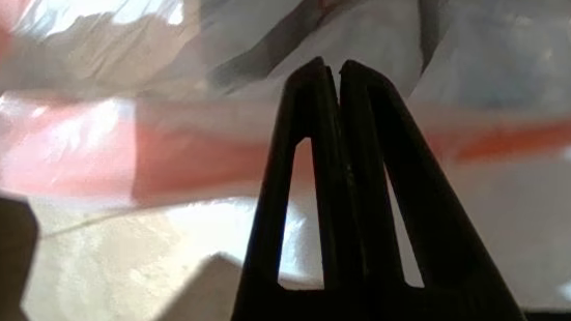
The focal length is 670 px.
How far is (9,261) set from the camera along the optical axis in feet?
1.98

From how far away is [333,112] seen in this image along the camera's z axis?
116 millimetres

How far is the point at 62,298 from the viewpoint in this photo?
24.22 inches

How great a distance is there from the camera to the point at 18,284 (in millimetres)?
615

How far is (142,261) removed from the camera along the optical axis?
584 mm
